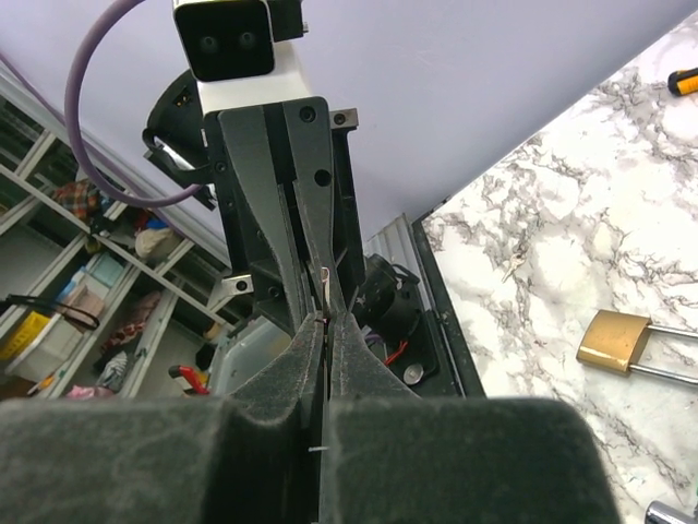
Counting objects from the left edge of the photo, would the small brass padlock located at x=614, y=340 be counted before the key located at x=325, y=280?
=> no
To grab the small brass padlock located at x=614, y=340, should the gripper head right or left in the camera's view?
=> right
If a ripple spread out evenly in all directions from the camera, which object would it pass first, the key located at x=325, y=280 or the small brass padlock located at x=614, y=340?
=> the key
